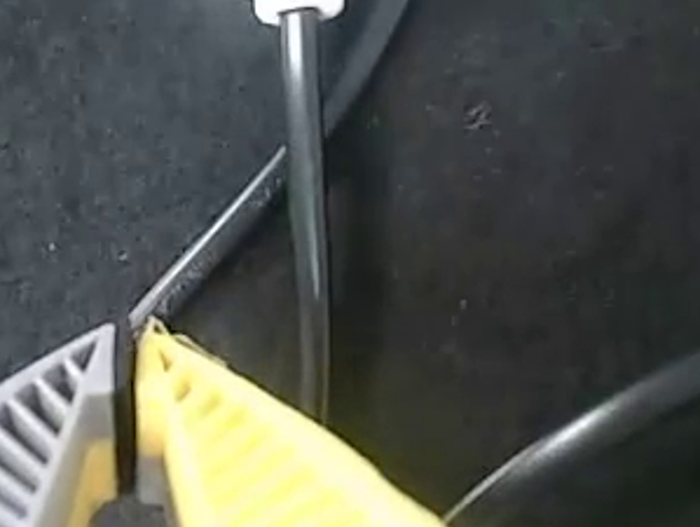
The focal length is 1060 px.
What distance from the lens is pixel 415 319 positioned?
0.148 meters

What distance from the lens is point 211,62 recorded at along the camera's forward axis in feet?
0.513

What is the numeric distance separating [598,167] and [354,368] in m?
0.042

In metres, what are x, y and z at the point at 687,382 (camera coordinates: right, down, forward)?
(0.040, 0.014, 0.140)

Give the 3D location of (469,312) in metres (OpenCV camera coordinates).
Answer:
(0.016, 0.006, 0.147)

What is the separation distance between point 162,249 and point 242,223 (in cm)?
1.3

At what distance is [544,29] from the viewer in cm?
15.0

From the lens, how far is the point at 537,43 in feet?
0.492

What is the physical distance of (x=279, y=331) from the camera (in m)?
0.150

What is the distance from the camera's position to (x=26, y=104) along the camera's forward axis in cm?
16.0

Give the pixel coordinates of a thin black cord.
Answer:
[214,242]

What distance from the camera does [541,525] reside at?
5.62 inches

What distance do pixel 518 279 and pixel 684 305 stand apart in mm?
20

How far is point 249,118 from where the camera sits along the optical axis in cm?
15.5

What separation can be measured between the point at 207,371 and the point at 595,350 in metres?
0.052
